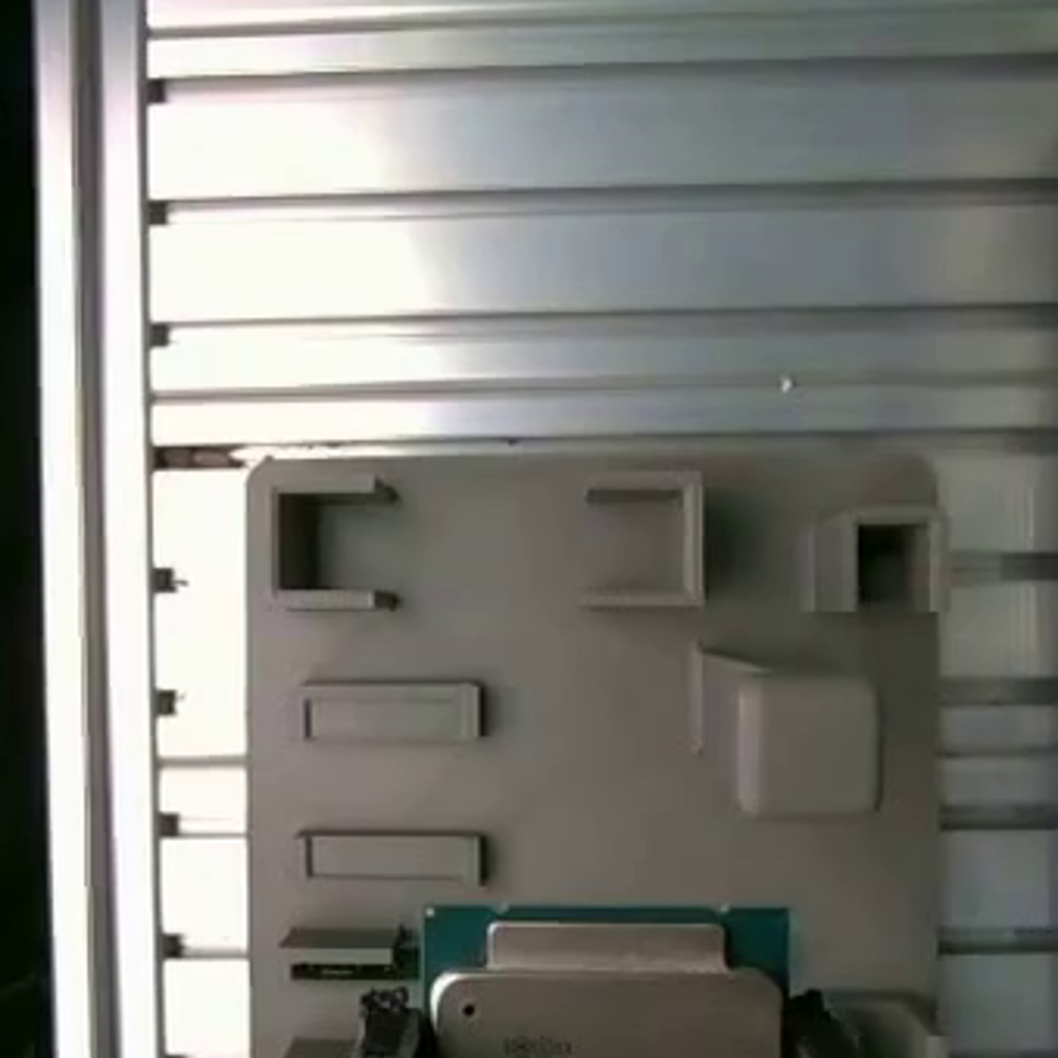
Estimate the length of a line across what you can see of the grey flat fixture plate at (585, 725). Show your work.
True size ≈ 21.5 cm
Edges: (251, 784), (934, 762)
Apparent size = √((934 − 251)² + (784 − 762)²) = 683 px
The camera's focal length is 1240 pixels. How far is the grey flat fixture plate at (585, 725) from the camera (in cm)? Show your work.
Depth = focal length × true size / apparent size = 1240 × 21.5 / 683 = 39.0 cm
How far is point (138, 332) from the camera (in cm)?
40.0
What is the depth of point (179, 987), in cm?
40.4
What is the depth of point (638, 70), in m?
0.392
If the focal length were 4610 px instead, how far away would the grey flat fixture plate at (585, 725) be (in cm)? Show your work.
Depth = focal length × true size / apparent size = 4610 × 21.5 / 683 = 145.1 cm
